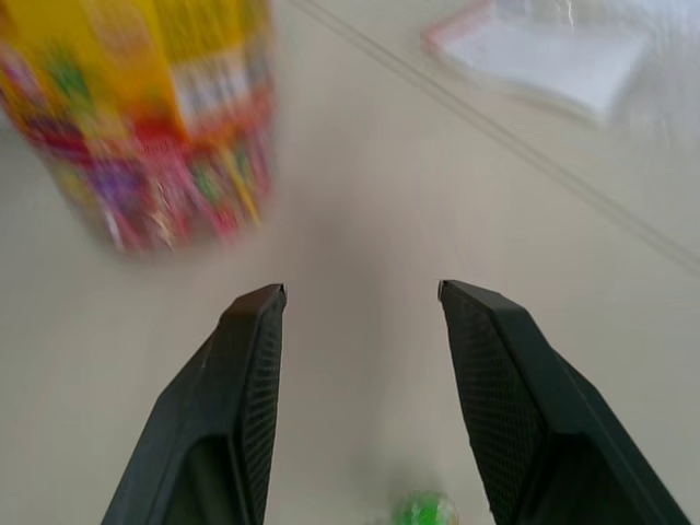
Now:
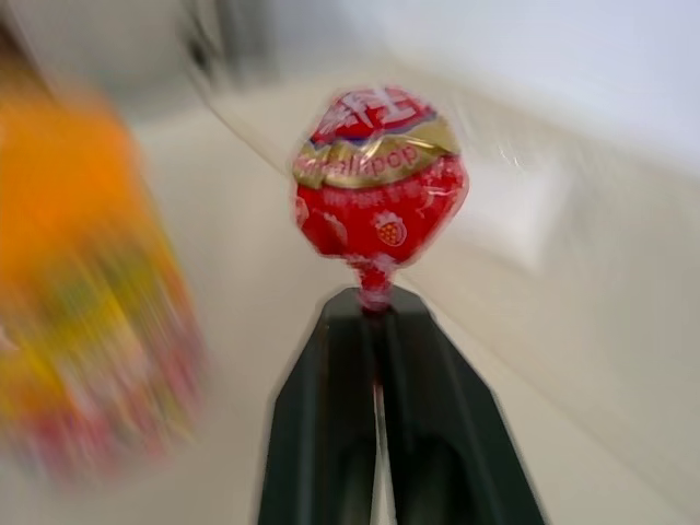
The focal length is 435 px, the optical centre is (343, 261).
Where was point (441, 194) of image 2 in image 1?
moved
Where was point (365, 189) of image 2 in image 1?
out of view
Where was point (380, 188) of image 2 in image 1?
out of view
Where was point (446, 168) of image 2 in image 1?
moved
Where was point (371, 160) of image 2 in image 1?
out of view
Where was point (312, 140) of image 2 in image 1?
out of view
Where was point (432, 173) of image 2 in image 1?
out of view
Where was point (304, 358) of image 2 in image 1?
on the gripper
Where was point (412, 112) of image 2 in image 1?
out of view
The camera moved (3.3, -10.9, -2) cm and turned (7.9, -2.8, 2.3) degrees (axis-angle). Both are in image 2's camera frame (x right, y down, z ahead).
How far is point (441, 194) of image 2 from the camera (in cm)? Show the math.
Same point in image 1: it moved, so can't triangulate
Estimated depth ≈ 7.5 cm
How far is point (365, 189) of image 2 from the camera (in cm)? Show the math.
Same point in image 1: out of view, so can't triangulate
Estimated depth ≈ 7.3 cm
